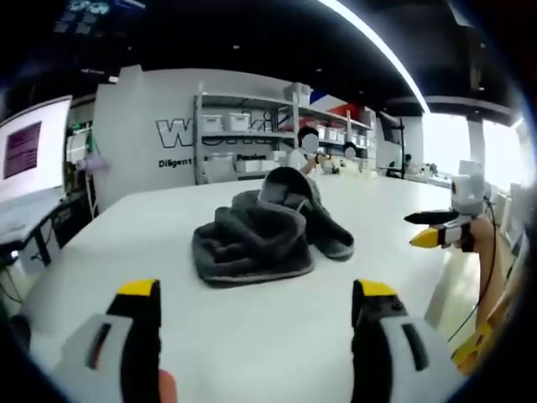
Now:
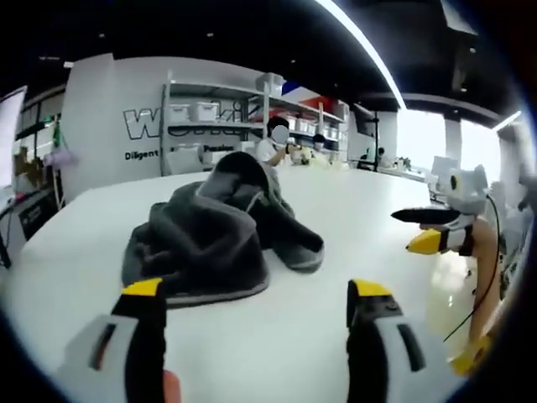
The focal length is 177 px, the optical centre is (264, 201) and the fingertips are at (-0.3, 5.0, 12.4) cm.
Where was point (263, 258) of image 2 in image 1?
[308, 248]
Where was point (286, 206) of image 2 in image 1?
[325, 210]
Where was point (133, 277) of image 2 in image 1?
[207, 264]
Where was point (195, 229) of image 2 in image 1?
[259, 226]
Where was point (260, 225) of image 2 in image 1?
[305, 225]
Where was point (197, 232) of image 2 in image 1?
[260, 229]
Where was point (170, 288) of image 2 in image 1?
[242, 270]
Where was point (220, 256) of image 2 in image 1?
[280, 245]
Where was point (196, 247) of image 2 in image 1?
[262, 239]
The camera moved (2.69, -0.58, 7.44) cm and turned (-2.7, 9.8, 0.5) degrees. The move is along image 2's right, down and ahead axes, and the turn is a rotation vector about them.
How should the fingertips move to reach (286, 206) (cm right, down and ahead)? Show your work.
In image 1: (325, 210)
Lens distortion: small
Without the rotation = (325, 210) rotated by (2.7, -9.8, -0.5) degrees = (293, 201)
Disparity in x = 293 - 286 = 7 px, too small to triangulate
Depth ≈ 28.8 cm
Right of the camera = (x - centre x) * depth / focal length = (286 - 264) * 28.8 / 177 = 3.6 cm
Down from the camera = (y - centre y) * depth / focal length = (206 - 201) * 28.8 / 177 = 0.8 cm
Offset = (right, down, depth) - fingertips = (3.6, 0.8, 28.8) - (-0.3, 5.0, 12.4) = (3.9, -4.2, 16.4) cm
Is that point where the fingertips would close? no
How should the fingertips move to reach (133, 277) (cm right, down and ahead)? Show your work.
In image 1: (207, 264)
Lens distortion: too large to triangulate
Depth ≈ 14.2 cm
Right of the camera ≈ -14.4 cm
Down from the camera ≈ 8.4 cm
Offset = (right, down, depth) - fingertips = (-14.4, 8.4, 14.2) - (-0.3, 5.0, 12.4) = (-14.1, 3.4, 1.8) cm
Is that point where the fingertips would close? no
